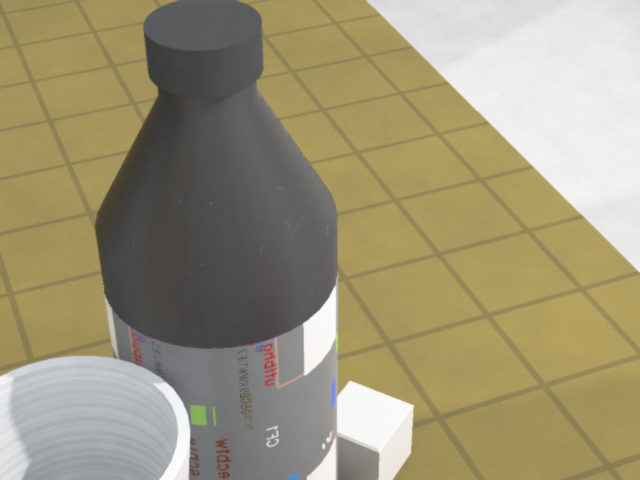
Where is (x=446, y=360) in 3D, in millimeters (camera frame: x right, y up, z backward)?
(52, -50, -492)

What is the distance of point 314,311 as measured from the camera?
333 mm

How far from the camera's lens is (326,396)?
360mm

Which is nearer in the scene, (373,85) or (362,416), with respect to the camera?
(362,416)

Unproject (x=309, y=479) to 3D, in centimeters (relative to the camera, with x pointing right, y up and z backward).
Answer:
(-0.3, -7.4, -37.0)

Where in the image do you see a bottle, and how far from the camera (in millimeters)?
[225, 255], 309 millimeters

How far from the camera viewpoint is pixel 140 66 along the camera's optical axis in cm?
69.5

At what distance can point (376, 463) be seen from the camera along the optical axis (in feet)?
1.378

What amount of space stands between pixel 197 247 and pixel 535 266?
0.266 metres

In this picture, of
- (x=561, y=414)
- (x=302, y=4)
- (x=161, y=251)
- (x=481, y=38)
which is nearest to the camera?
(x=161, y=251)

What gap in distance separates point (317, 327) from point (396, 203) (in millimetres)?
251

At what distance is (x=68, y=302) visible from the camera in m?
0.523

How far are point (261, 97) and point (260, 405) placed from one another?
0.287 ft

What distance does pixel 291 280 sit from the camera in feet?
1.043

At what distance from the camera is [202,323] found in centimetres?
31.7

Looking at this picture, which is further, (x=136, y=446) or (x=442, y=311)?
(x=442, y=311)

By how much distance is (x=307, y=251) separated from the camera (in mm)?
320

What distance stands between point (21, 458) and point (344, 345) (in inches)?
7.23
